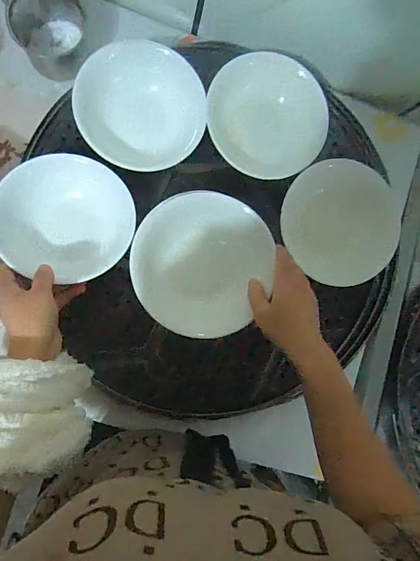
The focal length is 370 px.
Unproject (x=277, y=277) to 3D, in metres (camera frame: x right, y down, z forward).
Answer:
(0.080, -0.004, 0.445)

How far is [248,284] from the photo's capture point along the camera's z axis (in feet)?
1.49

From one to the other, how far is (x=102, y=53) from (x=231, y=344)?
0.42m

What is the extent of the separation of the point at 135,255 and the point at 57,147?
0.21 metres

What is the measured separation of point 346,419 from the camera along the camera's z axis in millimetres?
386

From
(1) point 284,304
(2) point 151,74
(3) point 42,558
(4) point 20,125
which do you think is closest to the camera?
(3) point 42,558

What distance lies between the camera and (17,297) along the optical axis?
38.8 cm

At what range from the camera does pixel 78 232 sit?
47.5 centimetres

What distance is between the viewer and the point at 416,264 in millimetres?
645

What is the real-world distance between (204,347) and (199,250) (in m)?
0.15

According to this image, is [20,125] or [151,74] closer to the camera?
[151,74]

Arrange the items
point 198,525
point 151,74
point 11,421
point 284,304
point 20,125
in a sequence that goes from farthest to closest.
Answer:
point 20,125, point 151,74, point 284,304, point 11,421, point 198,525

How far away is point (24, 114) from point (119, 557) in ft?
1.87

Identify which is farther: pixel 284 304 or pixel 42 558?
pixel 284 304

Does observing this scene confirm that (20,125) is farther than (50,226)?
Yes

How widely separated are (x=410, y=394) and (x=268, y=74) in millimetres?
537

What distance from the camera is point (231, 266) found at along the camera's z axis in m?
0.46

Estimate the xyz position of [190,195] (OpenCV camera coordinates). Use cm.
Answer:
(-2.5, -10.4, 45.8)

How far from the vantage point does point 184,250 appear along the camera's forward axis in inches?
18.03

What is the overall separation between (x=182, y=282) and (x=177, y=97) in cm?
24.7

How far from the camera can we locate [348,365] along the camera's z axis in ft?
1.95

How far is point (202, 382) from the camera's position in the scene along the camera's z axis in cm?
53.3

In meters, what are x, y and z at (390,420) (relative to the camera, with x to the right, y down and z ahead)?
(0.289, 0.224, 0.612)
